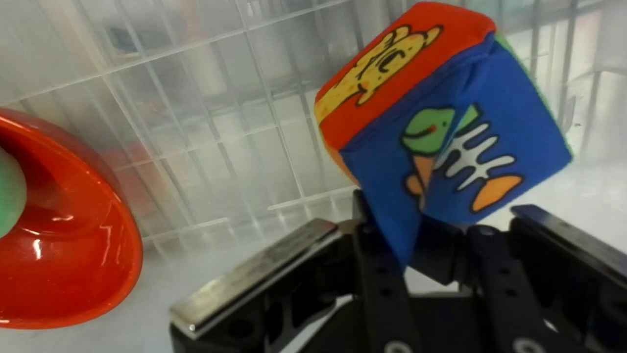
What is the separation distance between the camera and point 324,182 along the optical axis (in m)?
0.257

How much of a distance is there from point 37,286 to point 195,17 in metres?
0.214

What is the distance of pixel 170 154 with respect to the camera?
0.783 ft

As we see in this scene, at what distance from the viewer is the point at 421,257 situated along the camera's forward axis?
133mm

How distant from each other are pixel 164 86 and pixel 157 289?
0.185 meters

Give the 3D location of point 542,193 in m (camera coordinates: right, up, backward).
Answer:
(0.171, -0.012, -0.271)

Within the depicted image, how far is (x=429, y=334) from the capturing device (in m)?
0.082

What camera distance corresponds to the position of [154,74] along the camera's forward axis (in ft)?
0.690

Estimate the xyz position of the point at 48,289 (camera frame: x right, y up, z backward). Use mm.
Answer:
(-186, -77, -250)

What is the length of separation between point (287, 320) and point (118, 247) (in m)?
0.184

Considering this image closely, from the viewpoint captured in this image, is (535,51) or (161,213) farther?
(161,213)

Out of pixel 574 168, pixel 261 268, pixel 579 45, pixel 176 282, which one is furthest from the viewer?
pixel 176 282

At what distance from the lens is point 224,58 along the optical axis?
0.207 metres

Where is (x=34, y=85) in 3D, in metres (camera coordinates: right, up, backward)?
(-0.163, 0.054, -0.209)

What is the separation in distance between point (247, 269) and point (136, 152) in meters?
0.168

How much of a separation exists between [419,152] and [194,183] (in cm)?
18.3

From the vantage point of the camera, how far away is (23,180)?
0.211 m

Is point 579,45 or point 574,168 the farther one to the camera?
point 574,168

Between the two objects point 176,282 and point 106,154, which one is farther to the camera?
point 176,282

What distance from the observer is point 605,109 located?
23.6 centimetres

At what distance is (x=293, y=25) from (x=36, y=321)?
0.253 m

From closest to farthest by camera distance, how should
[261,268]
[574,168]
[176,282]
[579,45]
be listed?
1. [261,268]
2. [579,45]
3. [574,168]
4. [176,282]

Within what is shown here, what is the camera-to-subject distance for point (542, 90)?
22.7 cm
